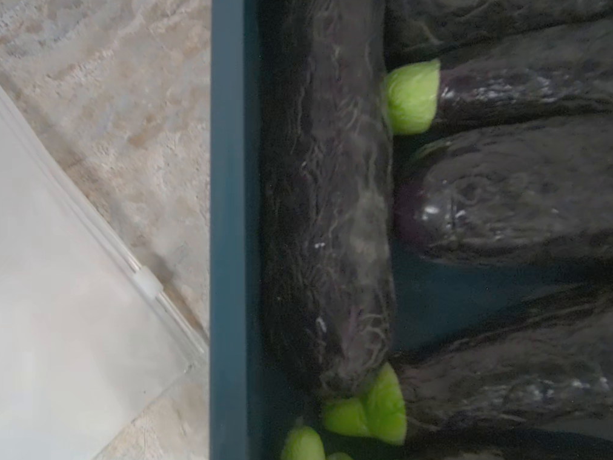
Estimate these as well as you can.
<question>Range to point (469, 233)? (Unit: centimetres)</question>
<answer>around 12.0 cm</answer>
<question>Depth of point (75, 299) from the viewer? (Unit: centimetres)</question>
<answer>around 15.7 cm</answer>
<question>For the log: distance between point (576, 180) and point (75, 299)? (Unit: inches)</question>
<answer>around 6.8 in</answer>
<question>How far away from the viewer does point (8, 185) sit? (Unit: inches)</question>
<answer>around 6.6 in</answer>
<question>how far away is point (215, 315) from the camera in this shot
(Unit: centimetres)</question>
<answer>around 8.1 cm</answer>
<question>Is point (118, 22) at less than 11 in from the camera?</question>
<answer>yes</answer>
